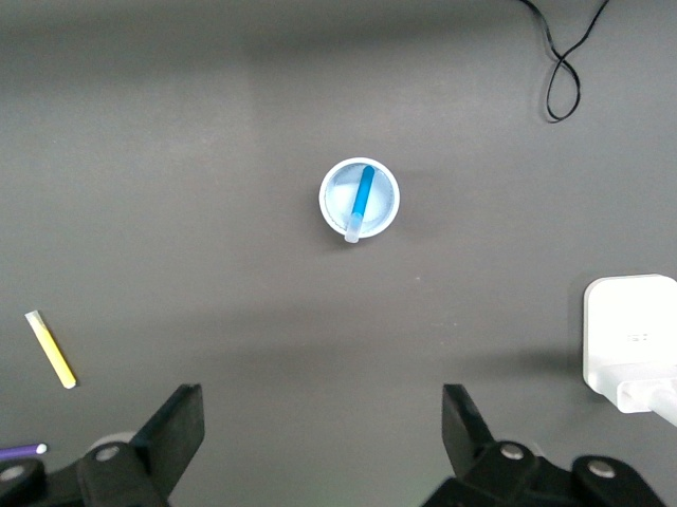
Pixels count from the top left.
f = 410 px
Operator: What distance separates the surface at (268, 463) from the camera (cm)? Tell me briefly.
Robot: Roughly 65 cm from the viewpoint.
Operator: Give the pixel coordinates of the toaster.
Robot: This photo doesn't show any toaster.
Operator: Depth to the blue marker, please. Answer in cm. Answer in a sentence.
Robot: That's 50 cm.
